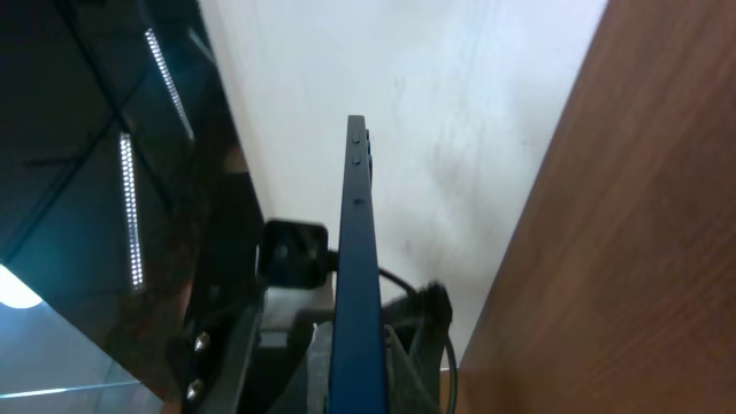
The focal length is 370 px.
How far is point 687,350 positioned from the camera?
302 millimetres

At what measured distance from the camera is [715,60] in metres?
0.263

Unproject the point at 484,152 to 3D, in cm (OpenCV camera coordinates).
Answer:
(15.4, -6.9, 48.0)

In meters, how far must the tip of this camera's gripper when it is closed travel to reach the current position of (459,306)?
0.703

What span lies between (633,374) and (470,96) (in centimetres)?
32.7

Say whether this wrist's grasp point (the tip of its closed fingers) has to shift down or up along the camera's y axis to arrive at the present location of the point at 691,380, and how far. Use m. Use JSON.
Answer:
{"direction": "down", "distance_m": 0.107}

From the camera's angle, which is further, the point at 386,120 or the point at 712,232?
the point at 386,120

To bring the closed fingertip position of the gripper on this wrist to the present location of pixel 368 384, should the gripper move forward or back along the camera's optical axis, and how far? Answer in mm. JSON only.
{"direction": "back", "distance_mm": 31}

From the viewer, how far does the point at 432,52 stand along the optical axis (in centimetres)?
38.1

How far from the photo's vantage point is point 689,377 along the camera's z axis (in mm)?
301

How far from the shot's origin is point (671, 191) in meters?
0.306

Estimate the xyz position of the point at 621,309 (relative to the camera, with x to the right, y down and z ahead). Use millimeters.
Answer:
(258, 105, 371)

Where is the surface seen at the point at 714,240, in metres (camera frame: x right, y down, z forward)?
(0.258, 0.026, 0.273)

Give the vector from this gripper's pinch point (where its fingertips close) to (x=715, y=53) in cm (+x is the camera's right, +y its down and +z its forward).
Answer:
(24.9, -14.3, 16.8)

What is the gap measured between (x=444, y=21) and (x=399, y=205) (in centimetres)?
25.0

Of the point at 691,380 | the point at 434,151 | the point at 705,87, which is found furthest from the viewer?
the point at 434,151

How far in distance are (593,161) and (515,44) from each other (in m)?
0.150

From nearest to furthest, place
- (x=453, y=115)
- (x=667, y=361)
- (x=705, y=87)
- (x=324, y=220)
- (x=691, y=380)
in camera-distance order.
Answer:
(x=705, y=87), (x=691, y=380), (x=667, y=361), (x=453, y=115), (x=324, y=220)

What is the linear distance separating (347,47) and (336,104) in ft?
0.208

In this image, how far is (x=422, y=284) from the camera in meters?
0.684

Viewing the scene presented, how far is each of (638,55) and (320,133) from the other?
1.050ft

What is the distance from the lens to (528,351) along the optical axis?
0.578 metres

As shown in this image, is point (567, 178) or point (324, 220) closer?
point (567, 178)

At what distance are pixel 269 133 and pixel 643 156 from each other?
37.8cm

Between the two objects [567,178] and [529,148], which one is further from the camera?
[529,148]

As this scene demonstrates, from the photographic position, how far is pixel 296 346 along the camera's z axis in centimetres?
20.7

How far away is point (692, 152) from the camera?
0.932 feet
